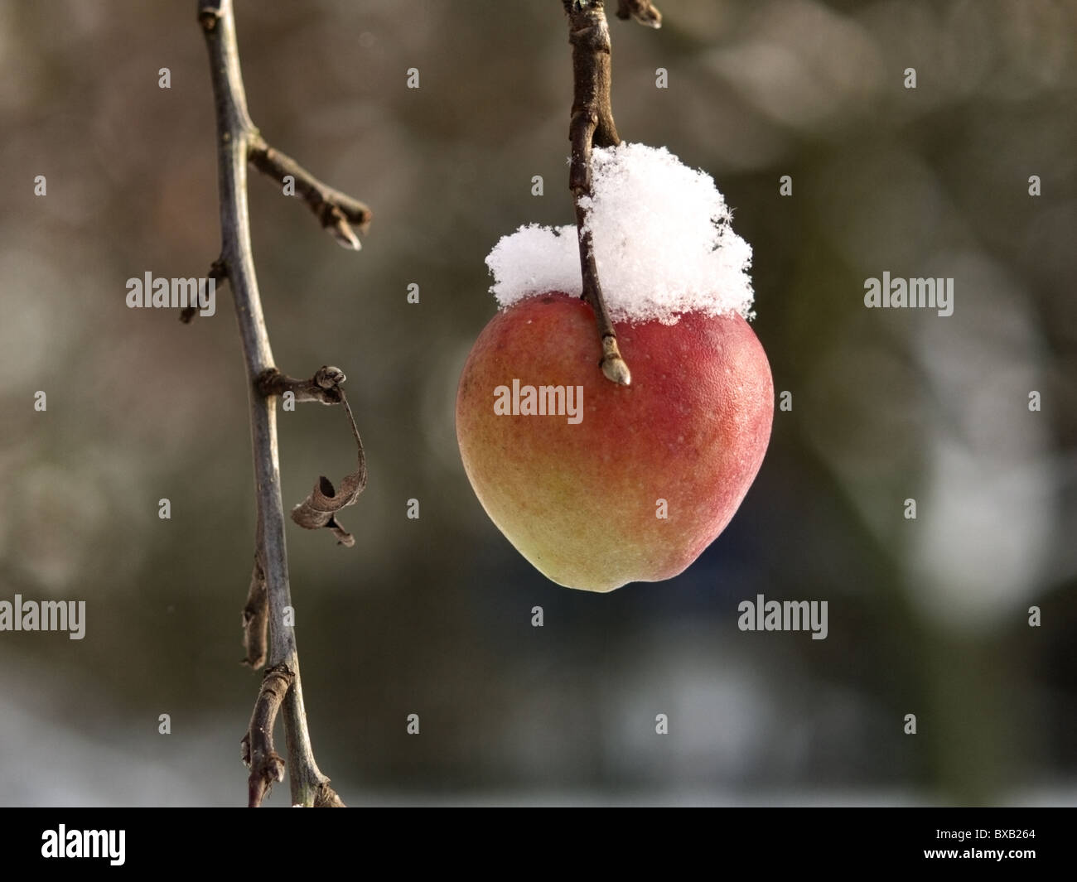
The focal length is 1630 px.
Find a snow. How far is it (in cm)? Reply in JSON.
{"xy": [636, 243], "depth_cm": 34.8}
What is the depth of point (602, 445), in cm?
33.6
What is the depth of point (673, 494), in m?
0.345
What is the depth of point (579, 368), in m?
0.333
